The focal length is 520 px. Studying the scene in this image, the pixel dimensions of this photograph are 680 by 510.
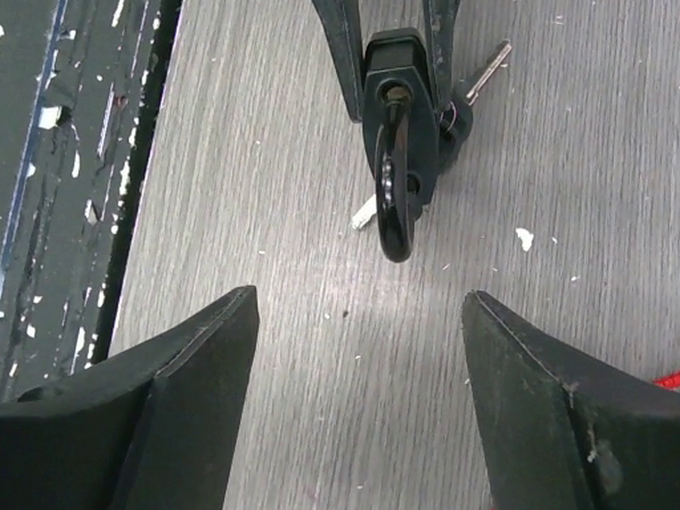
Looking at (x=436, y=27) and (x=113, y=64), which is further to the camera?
(x=113, y=64)

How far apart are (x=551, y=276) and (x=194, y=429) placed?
17.5 cm

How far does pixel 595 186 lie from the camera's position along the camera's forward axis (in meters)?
0.226

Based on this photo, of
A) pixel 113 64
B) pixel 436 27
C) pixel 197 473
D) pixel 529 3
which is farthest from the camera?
pixel 113 64

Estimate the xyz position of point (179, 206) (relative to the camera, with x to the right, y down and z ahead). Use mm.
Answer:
(-80, -25, 266)

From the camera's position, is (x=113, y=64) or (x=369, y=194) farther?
(x=113, y=64)

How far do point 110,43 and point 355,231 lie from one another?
0.173 metres

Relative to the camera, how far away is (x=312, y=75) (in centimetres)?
25.9

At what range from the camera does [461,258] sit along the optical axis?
23.4 cm

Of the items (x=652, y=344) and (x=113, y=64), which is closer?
(x=652, y=344)

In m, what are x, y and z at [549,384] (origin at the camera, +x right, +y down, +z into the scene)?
(0.033, 0.020, 0.081)

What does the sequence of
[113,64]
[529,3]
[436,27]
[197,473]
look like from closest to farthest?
[197,473]
[436,27]
[529,3]
[113,64]

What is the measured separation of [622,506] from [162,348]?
0.078 meters

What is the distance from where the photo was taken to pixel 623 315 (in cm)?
21.8

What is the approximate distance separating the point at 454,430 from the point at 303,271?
0.324 feet

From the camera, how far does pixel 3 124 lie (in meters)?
0.290

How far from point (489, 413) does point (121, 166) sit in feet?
0.753

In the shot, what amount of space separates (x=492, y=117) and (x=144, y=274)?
0.186 m

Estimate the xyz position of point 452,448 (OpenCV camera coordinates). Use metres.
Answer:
(0.049, 0.084, 0.226)

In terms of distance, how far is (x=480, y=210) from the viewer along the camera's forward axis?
0.235 metres

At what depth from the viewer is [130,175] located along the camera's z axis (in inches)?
10.87

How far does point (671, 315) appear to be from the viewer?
8.41 inches

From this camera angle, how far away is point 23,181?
284mm
